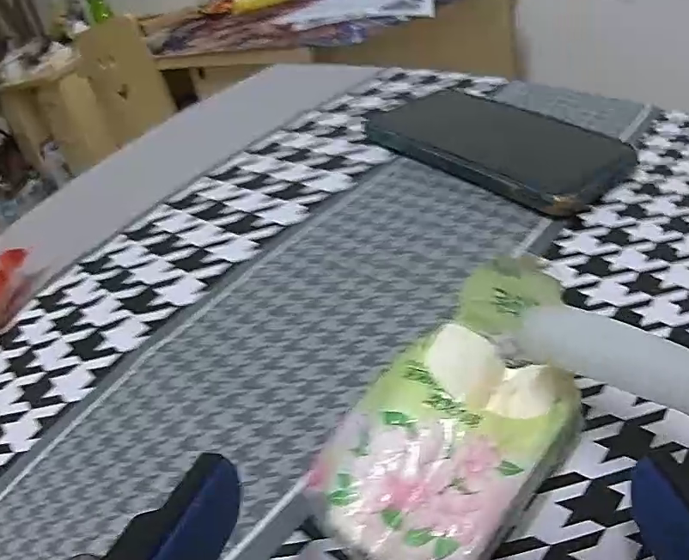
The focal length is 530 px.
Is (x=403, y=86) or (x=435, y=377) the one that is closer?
(x=435, y=377)

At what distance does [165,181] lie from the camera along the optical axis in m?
0.357

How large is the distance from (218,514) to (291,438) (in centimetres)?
6.8

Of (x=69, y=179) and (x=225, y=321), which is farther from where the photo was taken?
(x=69, y=179)

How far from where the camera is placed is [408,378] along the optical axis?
0.135 m

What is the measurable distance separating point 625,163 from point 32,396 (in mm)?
305

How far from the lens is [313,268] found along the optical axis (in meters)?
0.233

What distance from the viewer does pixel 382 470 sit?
12.5 centimetres

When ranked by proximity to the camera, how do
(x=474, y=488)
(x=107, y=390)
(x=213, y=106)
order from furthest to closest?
1. (x=213, y=106)
2. (x=107, y=390)
3. (x=474, y=488)

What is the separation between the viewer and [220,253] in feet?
0.861

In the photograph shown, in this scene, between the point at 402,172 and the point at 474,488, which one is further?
the point at 402,172

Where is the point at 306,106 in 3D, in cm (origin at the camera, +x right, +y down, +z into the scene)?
(-3.3, -13.8, 40.7)

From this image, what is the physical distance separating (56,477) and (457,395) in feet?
0.515

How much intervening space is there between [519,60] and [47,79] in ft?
4.523

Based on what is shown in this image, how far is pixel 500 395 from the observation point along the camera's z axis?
4.98 inches

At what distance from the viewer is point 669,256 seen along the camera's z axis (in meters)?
0.187

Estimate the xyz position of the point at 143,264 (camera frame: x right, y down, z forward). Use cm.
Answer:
(-11.0, -0.9, 27.4)

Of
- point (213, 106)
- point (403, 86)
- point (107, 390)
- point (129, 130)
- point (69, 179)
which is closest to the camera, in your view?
point (107, 390)

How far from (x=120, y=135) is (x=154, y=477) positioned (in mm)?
1140

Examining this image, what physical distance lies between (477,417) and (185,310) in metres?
0.152

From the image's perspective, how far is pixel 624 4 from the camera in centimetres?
76.8

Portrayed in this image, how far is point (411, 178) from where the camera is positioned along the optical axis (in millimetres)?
277

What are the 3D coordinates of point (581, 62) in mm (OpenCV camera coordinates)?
(445, -436, 899)
